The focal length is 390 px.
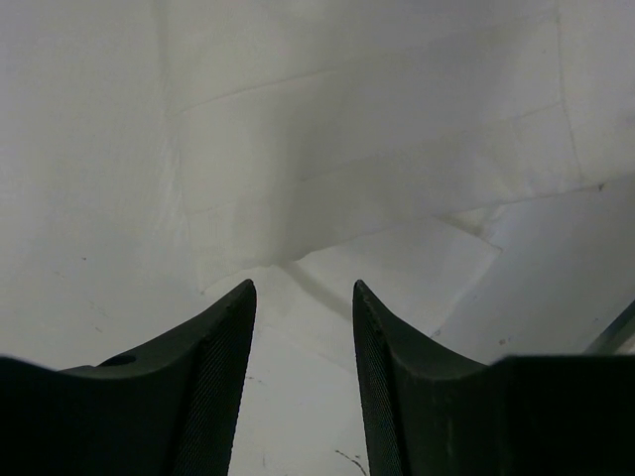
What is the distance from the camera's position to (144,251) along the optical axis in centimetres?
22.3

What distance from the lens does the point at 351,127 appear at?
0.19 m

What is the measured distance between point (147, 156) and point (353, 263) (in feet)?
0.40

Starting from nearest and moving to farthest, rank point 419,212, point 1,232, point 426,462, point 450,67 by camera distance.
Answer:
point 426,462, point 450,67, point 419,212, point 1,232

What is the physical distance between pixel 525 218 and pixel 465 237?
31mm

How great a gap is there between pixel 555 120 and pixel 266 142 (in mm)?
136

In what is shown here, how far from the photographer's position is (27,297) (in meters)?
0.24

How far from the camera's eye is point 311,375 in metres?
0.25

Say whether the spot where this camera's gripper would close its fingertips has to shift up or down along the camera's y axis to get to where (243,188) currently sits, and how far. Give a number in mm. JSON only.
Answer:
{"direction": "up", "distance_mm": 44}

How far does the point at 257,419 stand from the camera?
268 millimetres

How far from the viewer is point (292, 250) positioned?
0.21m

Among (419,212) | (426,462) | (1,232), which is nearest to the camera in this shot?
(426,462)

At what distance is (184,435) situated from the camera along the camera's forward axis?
0.225ft

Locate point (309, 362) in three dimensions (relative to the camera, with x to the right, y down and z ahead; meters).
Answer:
(-0.005, 0.076, 0.245)

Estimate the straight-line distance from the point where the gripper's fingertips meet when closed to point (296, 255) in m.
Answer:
0.07

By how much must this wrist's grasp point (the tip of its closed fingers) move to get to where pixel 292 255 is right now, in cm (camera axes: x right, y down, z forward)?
(-0.8, -0.9, 6.7)

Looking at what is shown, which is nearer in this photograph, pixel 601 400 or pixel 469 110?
pixel 601 400

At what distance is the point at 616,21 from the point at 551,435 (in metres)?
0.20

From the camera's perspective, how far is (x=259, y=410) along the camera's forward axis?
0.26m

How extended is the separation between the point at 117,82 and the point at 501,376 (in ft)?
0.69

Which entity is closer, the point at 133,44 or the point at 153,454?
the point at 153,454

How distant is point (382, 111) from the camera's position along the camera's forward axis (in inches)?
7.20

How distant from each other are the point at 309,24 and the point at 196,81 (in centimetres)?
5.8

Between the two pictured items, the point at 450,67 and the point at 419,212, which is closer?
the point at 450,67

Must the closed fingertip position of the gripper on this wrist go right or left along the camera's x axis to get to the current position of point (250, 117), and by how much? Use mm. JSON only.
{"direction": "left", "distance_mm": 26}

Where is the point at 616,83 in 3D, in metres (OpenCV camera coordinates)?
(0.133, -0.070, 0.172)

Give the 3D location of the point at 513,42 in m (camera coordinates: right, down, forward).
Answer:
(0.086, -0.087, 0.168)
